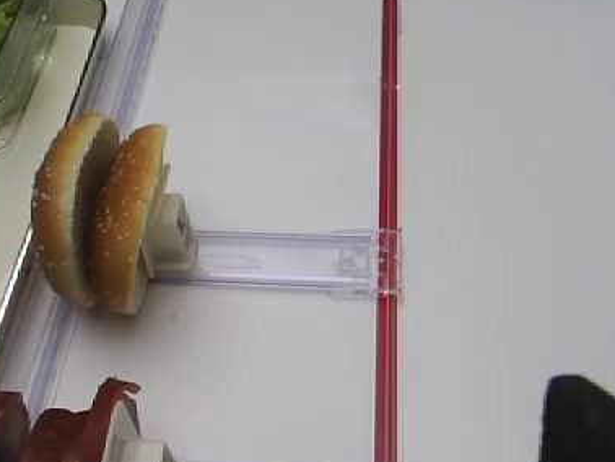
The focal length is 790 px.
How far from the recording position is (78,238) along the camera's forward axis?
345 millimetres

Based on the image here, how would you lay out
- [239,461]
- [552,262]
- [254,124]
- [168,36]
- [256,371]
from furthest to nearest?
1. [168,36]
2. [254,124]
3. [552,262]
4. [256,371]
5. [239,461]

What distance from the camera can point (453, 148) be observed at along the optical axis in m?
0.46

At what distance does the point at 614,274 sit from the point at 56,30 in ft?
1.26

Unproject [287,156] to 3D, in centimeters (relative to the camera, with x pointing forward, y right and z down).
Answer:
(46.4, -1.2, -4.4)

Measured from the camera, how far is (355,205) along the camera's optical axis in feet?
1.44

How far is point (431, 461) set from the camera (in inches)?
13.92

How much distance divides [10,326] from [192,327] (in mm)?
90

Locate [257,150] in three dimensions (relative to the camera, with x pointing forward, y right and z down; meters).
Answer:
(0.468, -0.029, -0.048)

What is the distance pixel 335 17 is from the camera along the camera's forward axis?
0.54m

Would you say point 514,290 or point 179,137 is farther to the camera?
point 179,137

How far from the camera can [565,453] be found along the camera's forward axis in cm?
11.1

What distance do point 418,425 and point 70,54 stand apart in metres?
0.33

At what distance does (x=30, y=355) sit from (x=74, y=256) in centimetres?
7.7

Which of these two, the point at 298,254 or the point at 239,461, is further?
the point at 298,254

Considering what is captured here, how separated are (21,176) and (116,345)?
13.4 centimetres

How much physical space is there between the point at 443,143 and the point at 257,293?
0.480 feet

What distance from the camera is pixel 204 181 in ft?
1.49

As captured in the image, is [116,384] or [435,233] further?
[435,233]

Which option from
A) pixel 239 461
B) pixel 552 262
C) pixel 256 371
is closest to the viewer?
pixel 239 461

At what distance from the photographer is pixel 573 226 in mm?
428

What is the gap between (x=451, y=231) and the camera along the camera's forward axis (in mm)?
428

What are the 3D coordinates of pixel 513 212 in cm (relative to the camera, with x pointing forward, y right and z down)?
(43.5, 11.1, -1.0)
